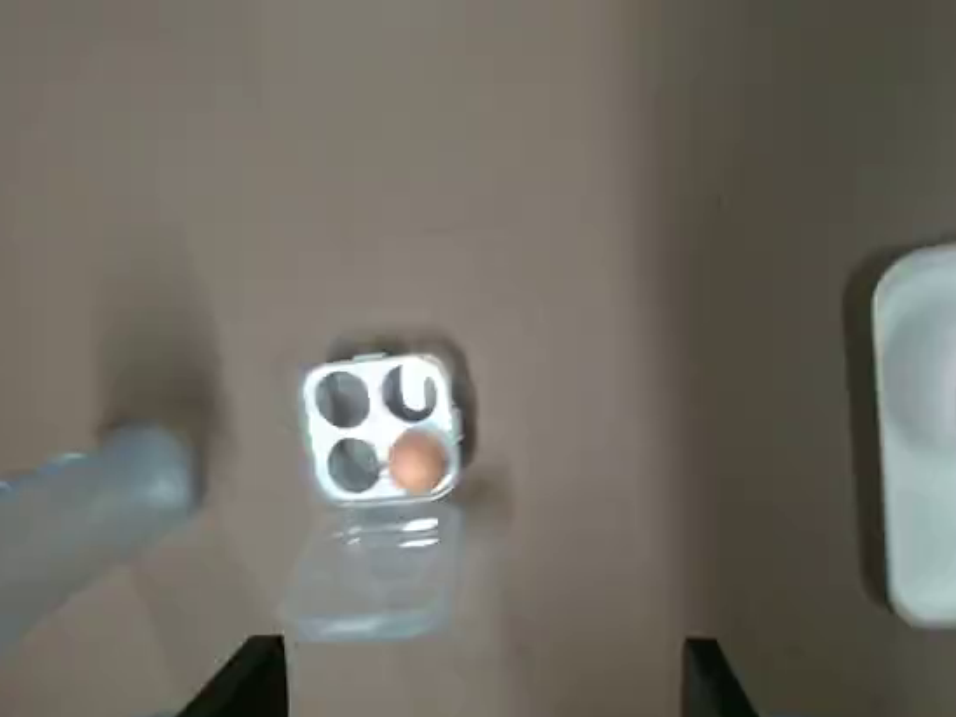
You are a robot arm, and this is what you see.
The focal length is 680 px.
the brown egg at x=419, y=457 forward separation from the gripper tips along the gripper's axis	29 centimeters
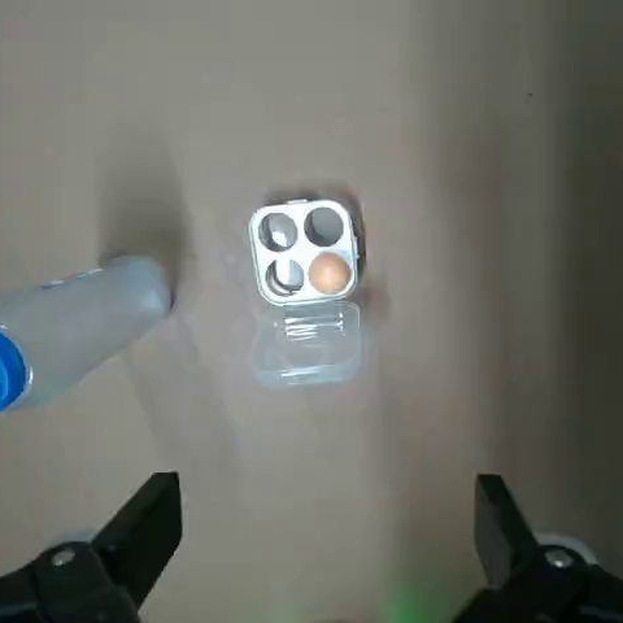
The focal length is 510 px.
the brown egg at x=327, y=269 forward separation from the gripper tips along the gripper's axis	35 centimeters
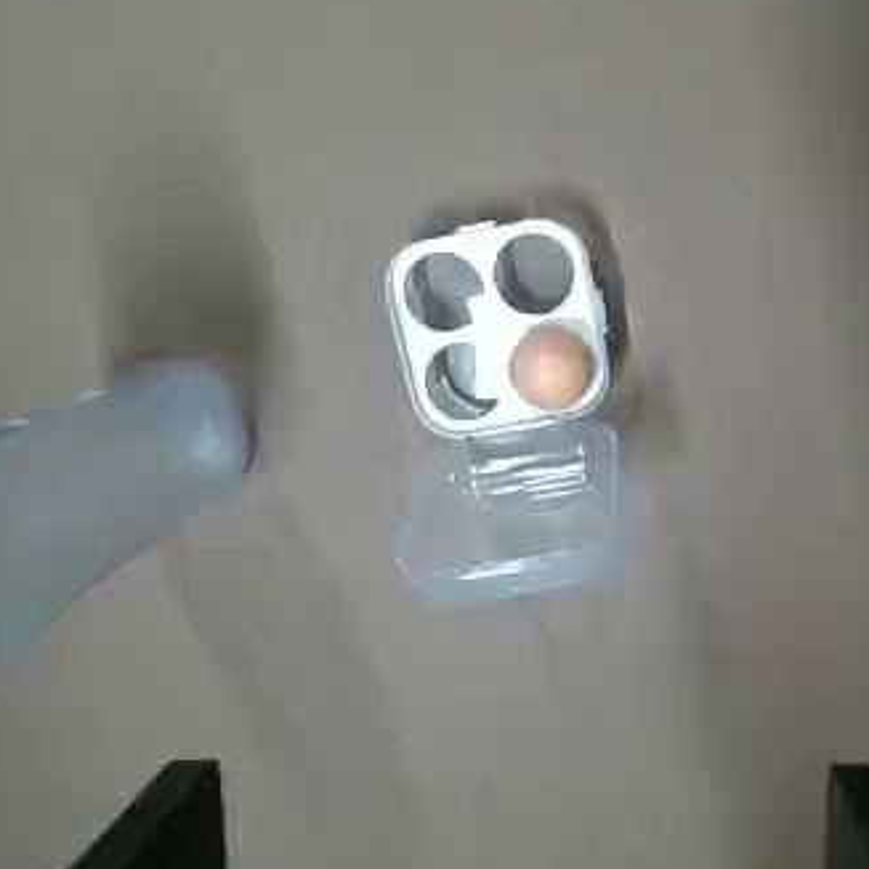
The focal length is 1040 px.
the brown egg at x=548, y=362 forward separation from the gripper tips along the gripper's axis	35 centimeters
